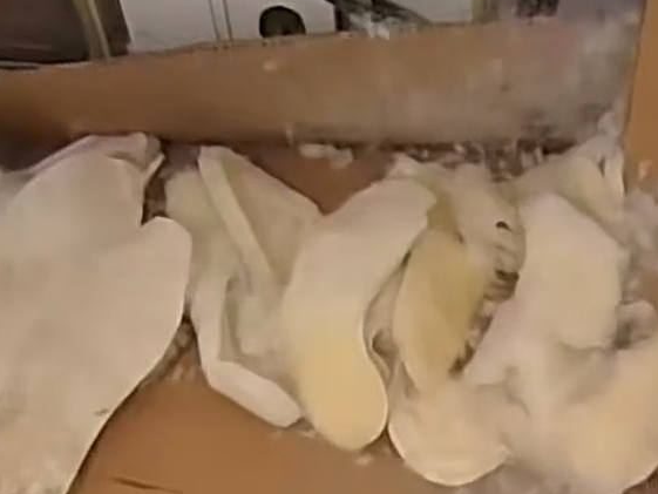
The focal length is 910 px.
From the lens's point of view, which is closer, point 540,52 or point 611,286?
point 611,286

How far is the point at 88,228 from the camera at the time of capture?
29.01 inches

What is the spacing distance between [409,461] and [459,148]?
329mm

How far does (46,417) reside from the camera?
613mm

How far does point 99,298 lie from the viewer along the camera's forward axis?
69.2 centimetres

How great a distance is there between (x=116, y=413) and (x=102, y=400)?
0.045 ft

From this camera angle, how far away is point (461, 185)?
724mm

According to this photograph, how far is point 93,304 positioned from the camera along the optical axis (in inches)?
27.06

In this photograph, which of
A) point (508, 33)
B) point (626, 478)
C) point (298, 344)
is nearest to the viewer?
point (626, 478)

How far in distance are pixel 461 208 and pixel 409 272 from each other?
0.317 feet

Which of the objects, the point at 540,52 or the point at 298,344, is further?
the point at 540,52

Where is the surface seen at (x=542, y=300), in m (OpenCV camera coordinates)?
(0.143, 0.036, 0.606)

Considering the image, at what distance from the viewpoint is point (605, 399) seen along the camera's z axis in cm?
57.4

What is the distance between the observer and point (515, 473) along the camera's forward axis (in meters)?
0.569

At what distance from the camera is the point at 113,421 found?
625 millimetres

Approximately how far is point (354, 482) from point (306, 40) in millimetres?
331

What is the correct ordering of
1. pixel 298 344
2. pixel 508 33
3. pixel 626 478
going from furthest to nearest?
pixel 508 33 > pixel 298 344 > pixel 626 478

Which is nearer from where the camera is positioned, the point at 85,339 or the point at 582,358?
the point at 582,358

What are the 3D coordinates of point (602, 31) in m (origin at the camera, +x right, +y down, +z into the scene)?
(0.198, -0.156, 0.669)

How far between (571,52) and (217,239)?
11.99 inches

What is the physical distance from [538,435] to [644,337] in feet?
0.308

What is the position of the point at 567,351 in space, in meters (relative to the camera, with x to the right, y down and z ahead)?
(0.157, 0.069, 0.596)

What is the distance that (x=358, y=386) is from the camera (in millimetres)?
586
